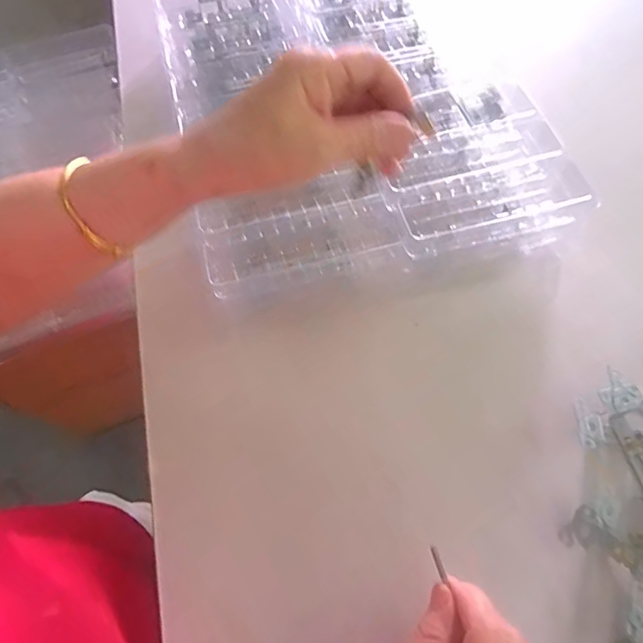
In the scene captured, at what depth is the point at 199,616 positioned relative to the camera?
413mm

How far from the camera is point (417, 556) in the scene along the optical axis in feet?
1.341

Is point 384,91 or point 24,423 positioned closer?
point 384,91

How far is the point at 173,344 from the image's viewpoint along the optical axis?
0.462 meters

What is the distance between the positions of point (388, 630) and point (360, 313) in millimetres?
243

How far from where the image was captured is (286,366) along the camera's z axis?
0.484 meters

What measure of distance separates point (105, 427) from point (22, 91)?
2.279ft

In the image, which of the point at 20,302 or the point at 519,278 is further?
the point at 519,278

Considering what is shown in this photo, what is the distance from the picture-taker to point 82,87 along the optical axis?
31.64 inches

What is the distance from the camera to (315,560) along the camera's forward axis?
429mm

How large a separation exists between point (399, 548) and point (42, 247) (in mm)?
336

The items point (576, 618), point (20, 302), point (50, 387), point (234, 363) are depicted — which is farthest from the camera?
point (50, 387)

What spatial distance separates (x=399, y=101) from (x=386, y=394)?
0.852ft

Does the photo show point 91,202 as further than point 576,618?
No

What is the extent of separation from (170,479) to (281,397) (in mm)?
117

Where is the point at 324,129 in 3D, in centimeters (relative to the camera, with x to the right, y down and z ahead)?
(0.2, -10.8, 28.0)

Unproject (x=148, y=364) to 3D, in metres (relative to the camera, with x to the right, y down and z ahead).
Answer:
(-0.153, 0.037, 0.457)

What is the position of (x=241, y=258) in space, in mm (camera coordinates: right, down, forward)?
(-70, -56, 443)

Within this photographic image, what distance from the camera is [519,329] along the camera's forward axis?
1.558 ft

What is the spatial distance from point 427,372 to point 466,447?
0.227ft

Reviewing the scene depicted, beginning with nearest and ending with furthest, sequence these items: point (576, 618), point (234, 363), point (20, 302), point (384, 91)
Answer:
point (384, 91) → point (20, 302) → point (576, 618) → point (234, 363)

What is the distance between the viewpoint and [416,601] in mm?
390

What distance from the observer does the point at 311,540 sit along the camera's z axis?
0.438m
